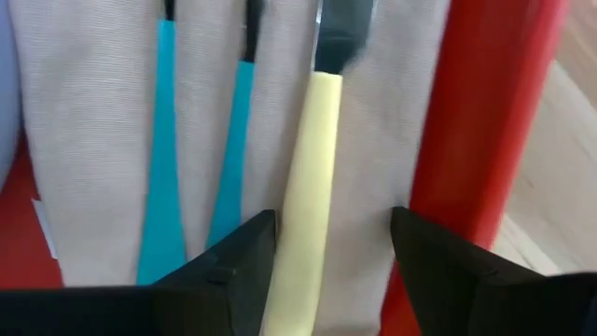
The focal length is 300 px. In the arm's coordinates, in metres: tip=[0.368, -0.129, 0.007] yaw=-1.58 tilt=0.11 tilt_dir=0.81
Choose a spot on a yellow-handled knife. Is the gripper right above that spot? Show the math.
Yellow-handled knife: at (308, 178)
Going straight down, the gripper lands at: (334, 220)
Gap right in the image ≈ -0.009 m
Gap up in the image ≈ 0.018 m
Image right, in the arm's axes = (cos(yaw), sin(yaw)) = (cos(-1.58), sin(-1.58)) = (-0.009, -1.000)
Image up, in the arm's axes = (-sin(yaw), cos(yaw)) = (1.000, -0.009)
Move = gap right × image right + gap up × image up = -0.009 × (-0.009, -1.000) + 0.018 × (1.000, -0.009) = (0.018, 0.009) m
Goal = tip + move = (0.368, -0.129) + (0.018, 0.009) = (0.386, -0.120) m
Length of the move = √(0.018² + 0.009²) = 0.02012 m
Lined up (within 0.02 m)? 0.02012 ≥ 0.02, so no
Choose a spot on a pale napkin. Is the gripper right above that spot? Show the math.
Pale napkin: at (103, 140)
Going straight down, the gripper lands at: (334, 220)
Gap right in the image ≈ -0.073 m
Gap up in the image ≈ 0.030 m
Image right, in the arm's axes = (cos(yaw), sin(yaw)) = (cos(-1.58), sin(-1.58)) = (-0.009, -1.000)
Image up, in the arm's axes = (-sin(yaw), cos(yaw)) = (1.000, -0.009)
Move = gap right × image right + gap up × image up = -0.073 × (-0.009, -1.000) + 0.030 × (1.000, -0.009) = (0.031, 0.073) m
Goal = tip + move = (0.368, -0.129) + (0.031, 0.073) = (0.399, -0.056) m
Length of the move = √(0.031² + 0.073²) = 0.079 m
Lined up (within 0.02 m)? 0.079 ≥ 0.02, so no
